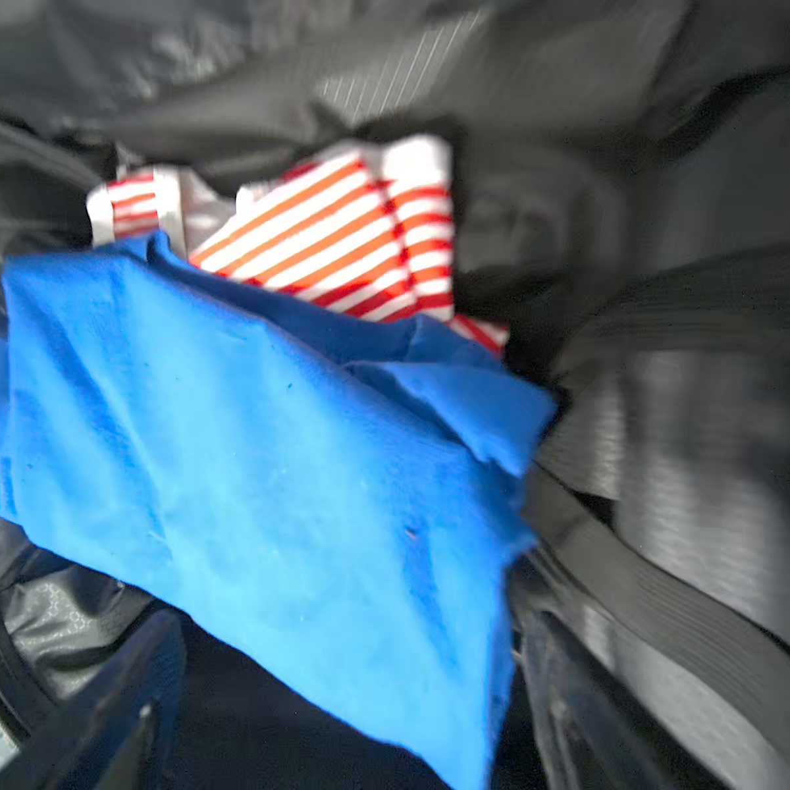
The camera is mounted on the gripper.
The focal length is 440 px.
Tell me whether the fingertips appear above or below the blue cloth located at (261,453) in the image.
below
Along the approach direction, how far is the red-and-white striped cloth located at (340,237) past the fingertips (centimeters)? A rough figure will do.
12
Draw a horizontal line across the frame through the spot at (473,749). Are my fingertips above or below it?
above
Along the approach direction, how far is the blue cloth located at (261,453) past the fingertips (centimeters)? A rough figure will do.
8
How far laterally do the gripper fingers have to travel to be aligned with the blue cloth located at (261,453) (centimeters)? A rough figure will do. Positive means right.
-3
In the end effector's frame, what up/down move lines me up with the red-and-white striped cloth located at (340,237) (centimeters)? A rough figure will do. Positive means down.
-6
